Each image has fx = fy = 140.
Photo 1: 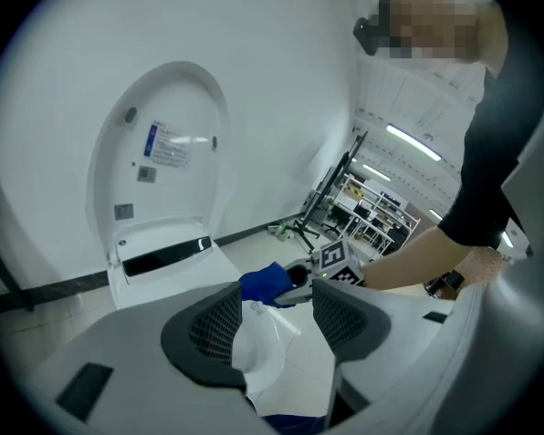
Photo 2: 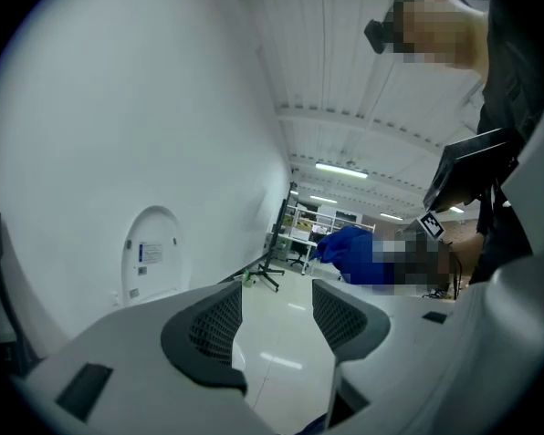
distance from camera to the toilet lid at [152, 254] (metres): 0.6
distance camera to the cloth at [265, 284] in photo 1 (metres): 0.3
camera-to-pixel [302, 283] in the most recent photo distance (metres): 2.8
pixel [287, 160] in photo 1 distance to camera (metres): 1.3
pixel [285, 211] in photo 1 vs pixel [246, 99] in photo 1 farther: pixel [285, 211] in photo 1
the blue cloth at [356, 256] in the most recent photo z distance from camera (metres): 0.2
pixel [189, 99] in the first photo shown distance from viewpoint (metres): 0.3
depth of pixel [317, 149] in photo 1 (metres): 1.8
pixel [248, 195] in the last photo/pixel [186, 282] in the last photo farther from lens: pixel [248, 195] in the last photo
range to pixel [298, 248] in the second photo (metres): 3.6
